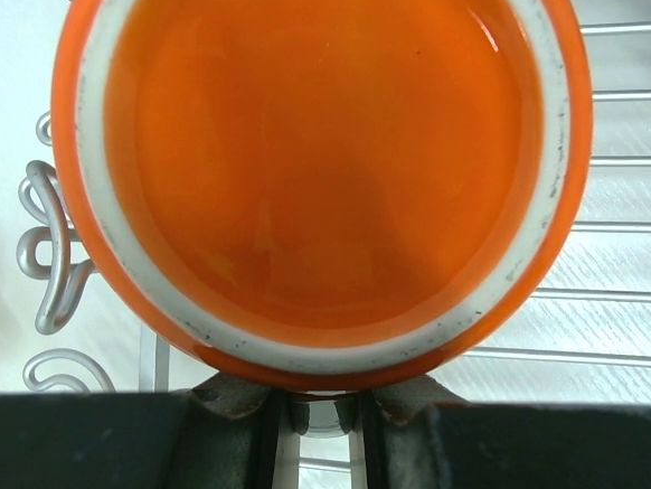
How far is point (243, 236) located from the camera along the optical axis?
0.094 metres

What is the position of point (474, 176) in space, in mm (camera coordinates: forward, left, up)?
(88, -30, 14)

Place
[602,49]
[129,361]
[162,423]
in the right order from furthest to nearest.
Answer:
[129,361]
[602,49]
[162,423]

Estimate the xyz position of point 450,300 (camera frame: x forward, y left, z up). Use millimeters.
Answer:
(84, -24, -11)

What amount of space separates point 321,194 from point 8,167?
230 mm

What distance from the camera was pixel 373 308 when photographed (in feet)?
0.298

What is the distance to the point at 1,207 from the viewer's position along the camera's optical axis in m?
0.243

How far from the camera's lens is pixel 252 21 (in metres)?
0.089

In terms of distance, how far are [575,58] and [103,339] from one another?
0.239m

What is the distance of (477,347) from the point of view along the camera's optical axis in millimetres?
196

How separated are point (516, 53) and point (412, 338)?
5.7cm

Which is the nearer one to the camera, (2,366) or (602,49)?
(602,49)

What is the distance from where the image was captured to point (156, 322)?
0.276 ft

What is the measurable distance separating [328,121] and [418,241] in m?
0.031

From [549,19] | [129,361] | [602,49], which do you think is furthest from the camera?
[129,361]

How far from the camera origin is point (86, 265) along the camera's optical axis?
0.123 m

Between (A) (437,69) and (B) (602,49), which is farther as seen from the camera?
(B) (602,49)

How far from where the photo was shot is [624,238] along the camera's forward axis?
0.599ft

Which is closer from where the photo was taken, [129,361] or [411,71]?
[411,71]

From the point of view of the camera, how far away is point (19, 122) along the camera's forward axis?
0.239 m

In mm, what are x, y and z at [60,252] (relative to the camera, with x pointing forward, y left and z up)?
(111, 66, -2)

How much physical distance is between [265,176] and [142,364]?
10.4 cm
